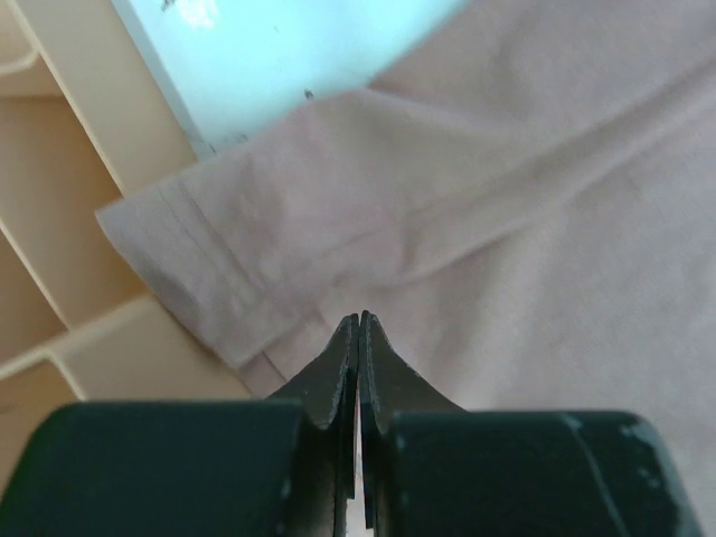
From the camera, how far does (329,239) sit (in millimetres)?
146

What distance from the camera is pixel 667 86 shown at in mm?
122

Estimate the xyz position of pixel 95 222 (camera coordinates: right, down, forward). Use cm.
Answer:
(-9.6, -1.7, 15.6)

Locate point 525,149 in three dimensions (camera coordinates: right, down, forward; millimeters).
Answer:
(50, -38, 137)

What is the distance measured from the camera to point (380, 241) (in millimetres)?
149

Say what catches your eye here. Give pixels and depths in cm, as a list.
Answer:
- peach tray (45, 224): 13.9 cm

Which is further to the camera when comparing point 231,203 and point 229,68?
point 229,68

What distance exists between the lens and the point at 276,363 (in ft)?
0.554

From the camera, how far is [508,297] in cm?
15.5

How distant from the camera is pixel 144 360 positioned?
0.122 meters

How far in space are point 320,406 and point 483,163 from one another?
3.83 inches

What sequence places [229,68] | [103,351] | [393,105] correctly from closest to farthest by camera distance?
[103,351]
[393,105]
[229,68]

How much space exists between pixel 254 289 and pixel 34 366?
62 millimetres

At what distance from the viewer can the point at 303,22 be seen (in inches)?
5.74

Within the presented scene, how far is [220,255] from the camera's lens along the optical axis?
0.138 m

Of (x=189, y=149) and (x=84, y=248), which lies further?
(x=189, y=149)

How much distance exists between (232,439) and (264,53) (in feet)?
0.498

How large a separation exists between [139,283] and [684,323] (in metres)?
0.190
